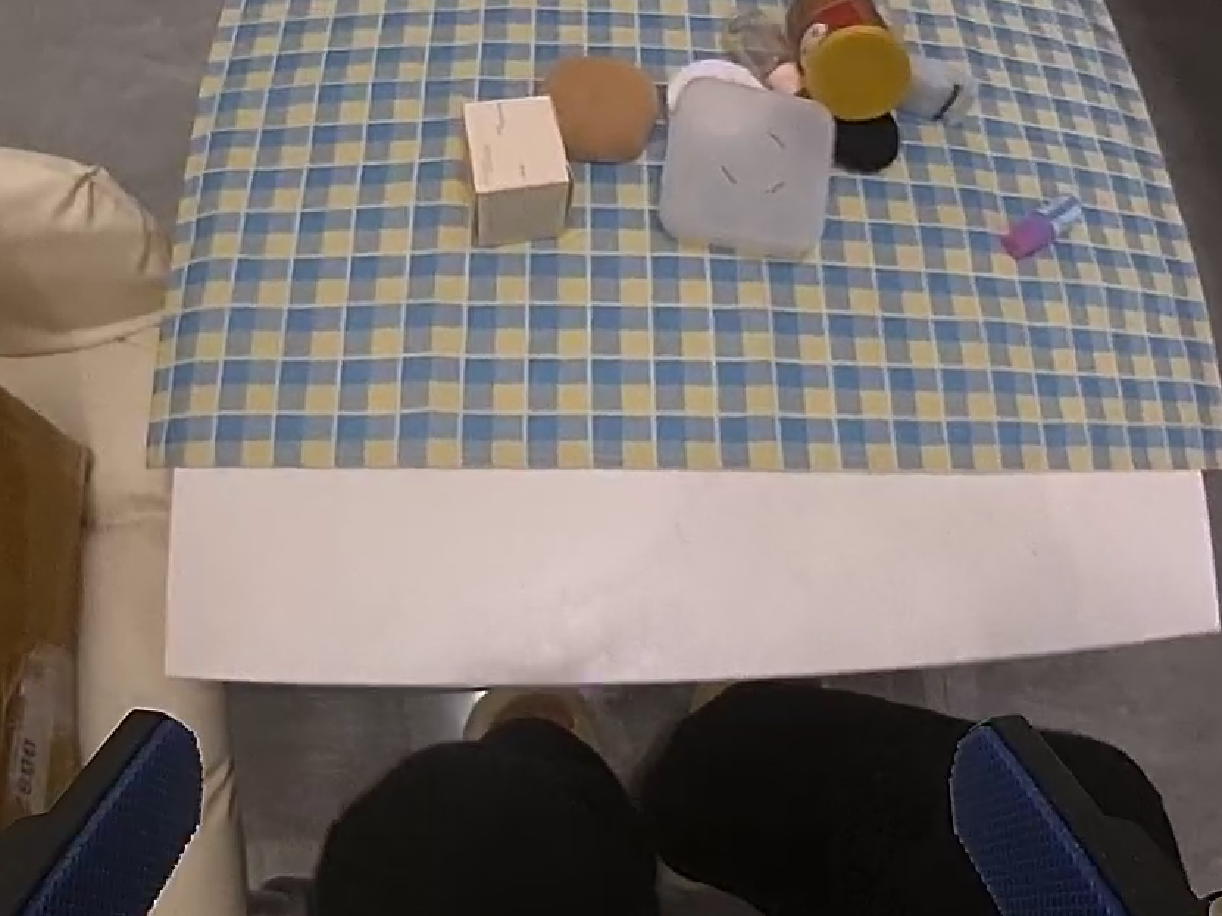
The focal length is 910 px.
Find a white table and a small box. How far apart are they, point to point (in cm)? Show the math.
White table: pixel (684, 560), depth ~ 40.1 cm
Small box: pixel (518, 188), depth ~ 38.6 cm
Difference in the image plane ~ 18.1 cm
Depth difference = 40.1 - 38.6 = 1.5 cm
Straight-line distance = sqrt(difference in the image plane**2 + depth difference**2) = sqrt(18.1**2 + 1.5**2) = 18.2 cm
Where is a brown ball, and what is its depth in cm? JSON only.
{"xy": [603, 105], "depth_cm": 44.1}
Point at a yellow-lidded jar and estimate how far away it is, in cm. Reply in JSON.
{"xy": [856, 61], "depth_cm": 41.0}
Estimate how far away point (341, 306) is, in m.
0.421
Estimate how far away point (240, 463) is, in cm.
39.9
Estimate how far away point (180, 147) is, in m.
0.945
